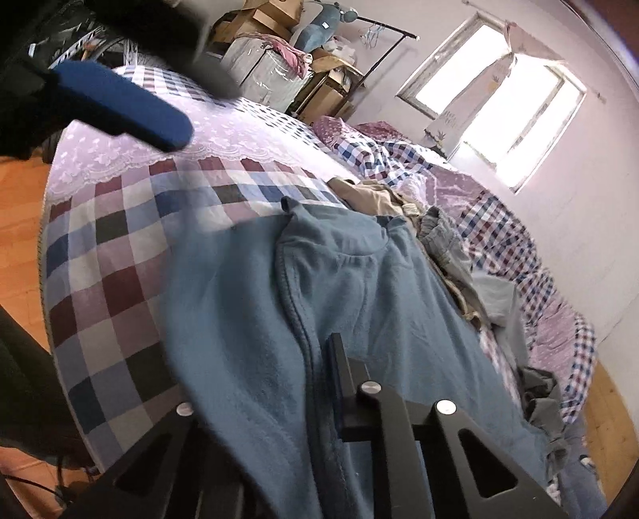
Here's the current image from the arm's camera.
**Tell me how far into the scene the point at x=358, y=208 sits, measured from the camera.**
~34.9 cm.

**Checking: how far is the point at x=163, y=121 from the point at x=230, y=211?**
~10.4 cm.

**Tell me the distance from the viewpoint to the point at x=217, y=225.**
~15.0 cm.

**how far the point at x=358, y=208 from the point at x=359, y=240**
~15.7 cm.

